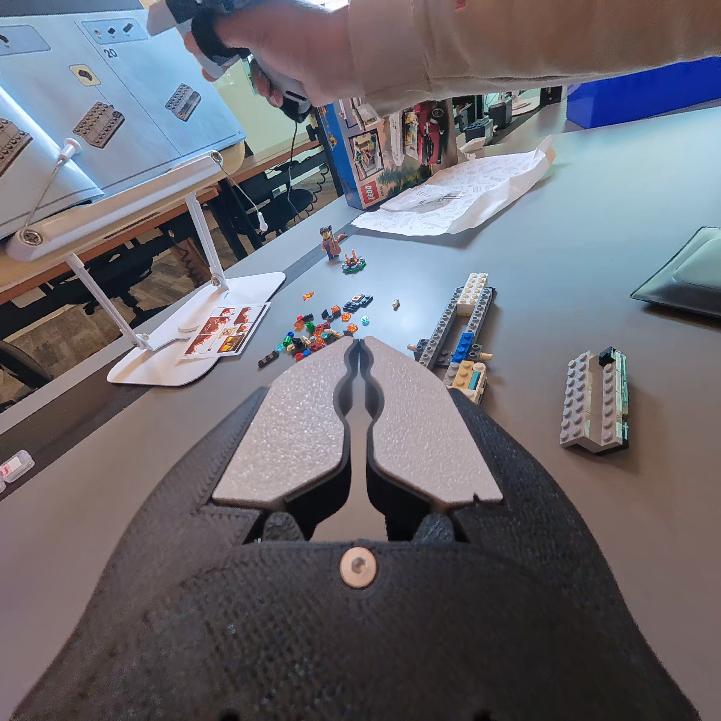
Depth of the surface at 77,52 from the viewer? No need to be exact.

0.26m.

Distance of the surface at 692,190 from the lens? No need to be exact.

0.31m.

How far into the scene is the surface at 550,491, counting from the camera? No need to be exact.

0.07m.

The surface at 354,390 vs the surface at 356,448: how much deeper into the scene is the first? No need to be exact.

0.04m.

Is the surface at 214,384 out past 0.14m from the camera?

Yes.

